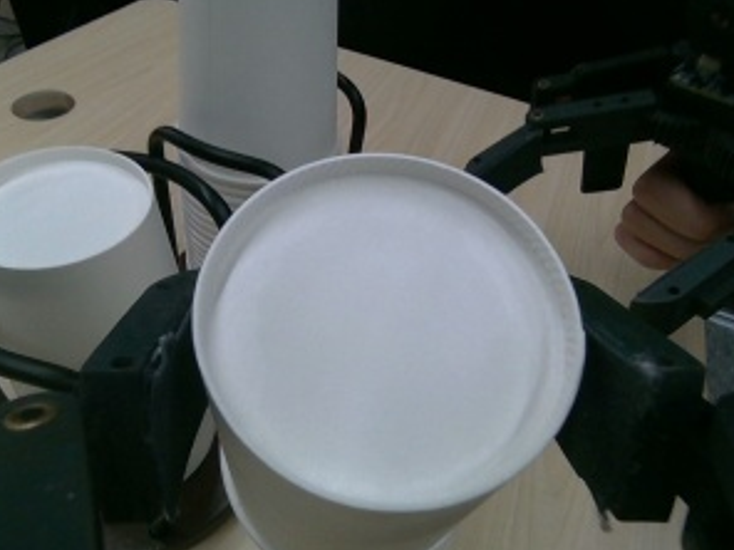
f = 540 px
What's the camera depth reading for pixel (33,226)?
0.137 m
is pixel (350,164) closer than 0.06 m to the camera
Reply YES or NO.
NO
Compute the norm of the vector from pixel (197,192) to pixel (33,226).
0.052 m
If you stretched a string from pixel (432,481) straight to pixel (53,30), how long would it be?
1.652 m
